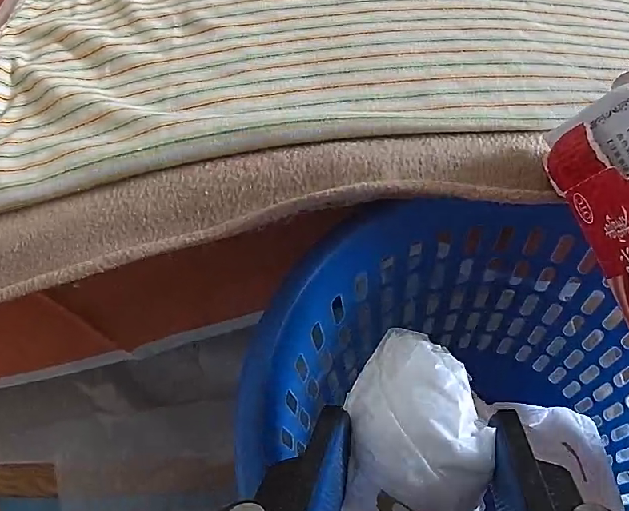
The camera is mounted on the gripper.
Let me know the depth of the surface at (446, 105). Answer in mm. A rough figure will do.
It's about 173 mm away.
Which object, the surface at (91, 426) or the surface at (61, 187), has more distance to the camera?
The surface at (91, 426) is the farther one.
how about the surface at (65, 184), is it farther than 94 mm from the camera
Yes.
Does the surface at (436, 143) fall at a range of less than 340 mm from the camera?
Yes.
